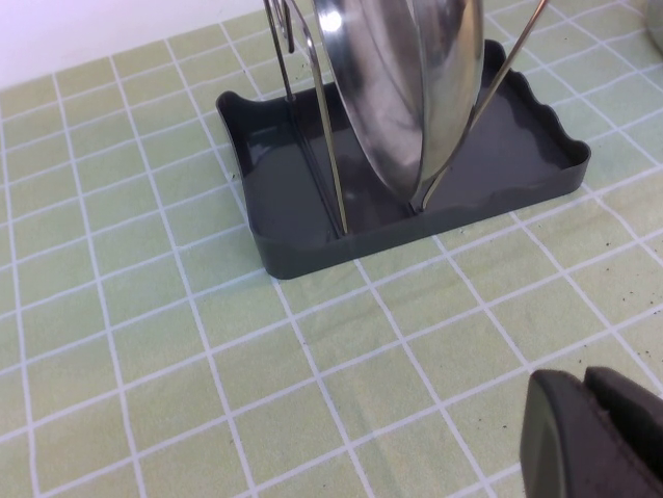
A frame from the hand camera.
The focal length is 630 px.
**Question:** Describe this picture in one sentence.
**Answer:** Shiny rounded metal pieces stand upright in a wire rack with a dark tray, on a pale green tiled surface, with dark gripper fingers at the lower right.

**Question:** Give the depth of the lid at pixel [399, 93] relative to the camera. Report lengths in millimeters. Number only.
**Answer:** 374

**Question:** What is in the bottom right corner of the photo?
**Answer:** dark gripper fingers

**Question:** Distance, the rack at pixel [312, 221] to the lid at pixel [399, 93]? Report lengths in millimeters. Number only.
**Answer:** 99

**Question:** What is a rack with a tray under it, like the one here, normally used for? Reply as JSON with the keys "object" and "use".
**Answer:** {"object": "rack with a tray", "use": "holding kitchen items such as lids or dishes upright while the tray catches drips"}

